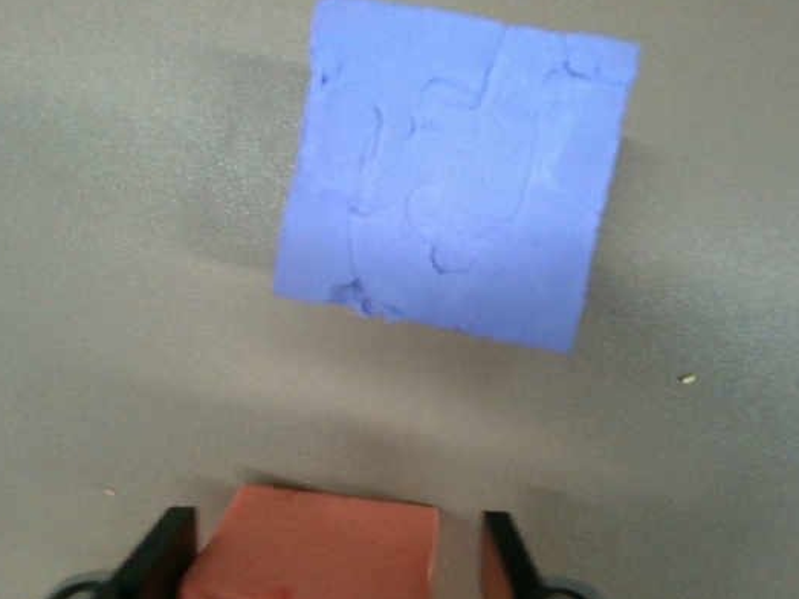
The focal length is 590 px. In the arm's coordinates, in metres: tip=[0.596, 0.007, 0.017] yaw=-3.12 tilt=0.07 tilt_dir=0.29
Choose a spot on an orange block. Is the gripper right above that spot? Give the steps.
Orange block: pixel (307, 592)
Going straight down, the gripper lands at: (338, 554)
Gap right in the image ≈ -0.004 m
Gap up in the image ≈ 0.003 m
Image right, in the arm's axes = (cos(yaw), sin(yaw)) = (cos(-3.12), sin(-3.12)) = (-1.000, -0.022)
Image up, in the arm's axes = (-sin(yaw), cos(yaw)) = (0.022, -1.000)
Move = gap right × image right + gap up × image up = -0.004 × (-1.000, -0.022) + 0.003 × (0.022, -1.000) = (0.004, -0.003) m
New position = tip + move = (0.596, 0.007) + (0.004, -0.003) = (0.600, 0.004) m
Length of the move = √(0.004² + (-0.003)²) = 0.005 m
Lined up (within 0.02 m)? 0.005 < 0.02, so yes
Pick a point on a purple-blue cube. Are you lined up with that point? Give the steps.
Purple-blue cube: pixel (460, 139)
Going straight down, the gripper lands at: (338, 554)
Gap right in the image ≈ 0.031 m
Gap up in the image ≈ 0.103 m
Image right, in the arm's axes = (cos(yaw), sin(yaw)) = (cos(-3.12), sin(-3.12)) = (-1.000, -0.022)
Image up, in the arm's axes = (-sin(yaw), cos(yaw)) = (0.022, -1.000)
Move = gap right × image right + gap up × image up = 0.031 × (-1.000, -0.022) + 0.103 × (0.022, -1.000) = (-0.029, -0.104) m
New position = tip + move = (0.596, 0.007) + (-0.029, -0.104) = (0.567, -0.097) m
Length of the move = √((-0.029)² + (-0.104)²) = 0.108 m
Lined up (within 0.02 m)? 0.108 ≥ 0.02, so no
